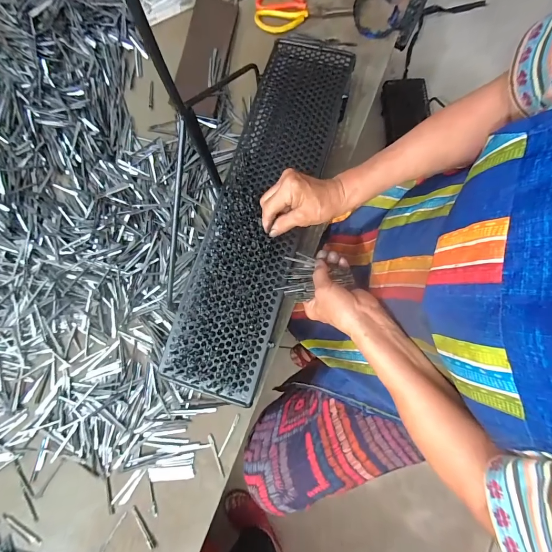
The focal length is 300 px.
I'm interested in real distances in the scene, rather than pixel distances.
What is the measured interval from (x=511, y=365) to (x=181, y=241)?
47.0 centimetres

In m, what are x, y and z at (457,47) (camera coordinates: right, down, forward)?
(0.705, -0.889, 1.152)

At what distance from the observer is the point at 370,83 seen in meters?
0.555

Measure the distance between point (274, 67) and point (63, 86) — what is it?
0.431 metres

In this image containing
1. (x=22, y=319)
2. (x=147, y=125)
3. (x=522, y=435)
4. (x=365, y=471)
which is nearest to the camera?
(x=522, y=435)

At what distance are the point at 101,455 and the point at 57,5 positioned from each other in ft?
2.917

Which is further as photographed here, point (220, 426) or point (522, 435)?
point (220, 426)

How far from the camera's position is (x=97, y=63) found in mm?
611

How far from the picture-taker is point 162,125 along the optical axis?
579 millimetres

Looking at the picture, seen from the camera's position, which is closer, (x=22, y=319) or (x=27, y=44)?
(x=22, y=319)

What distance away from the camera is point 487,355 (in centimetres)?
22.9

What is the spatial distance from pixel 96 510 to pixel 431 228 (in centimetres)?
63.4

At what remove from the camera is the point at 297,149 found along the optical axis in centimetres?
48.9

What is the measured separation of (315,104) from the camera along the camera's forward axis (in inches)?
19.34

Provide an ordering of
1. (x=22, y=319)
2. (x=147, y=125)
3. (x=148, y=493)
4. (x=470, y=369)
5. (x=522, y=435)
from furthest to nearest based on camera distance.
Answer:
1. (x=147, y=125)
2. (x=22, y=319)
3. (x=148, y=493)
4. (x=470, y=369)
5. (x=522, y=435)

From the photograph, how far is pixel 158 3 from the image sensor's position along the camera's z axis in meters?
0.597

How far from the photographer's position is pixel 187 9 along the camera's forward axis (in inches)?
24.46

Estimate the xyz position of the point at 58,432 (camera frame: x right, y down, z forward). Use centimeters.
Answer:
(-35.3, 25.5, 48.2)

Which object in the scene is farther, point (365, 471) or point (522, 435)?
point (365, 471)

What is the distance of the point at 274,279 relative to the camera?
1.452 feet

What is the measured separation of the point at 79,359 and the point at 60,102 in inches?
19.33

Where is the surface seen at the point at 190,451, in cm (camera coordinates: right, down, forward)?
(-13.6, 27.9, 47.3)

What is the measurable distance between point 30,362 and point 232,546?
0.709 metres
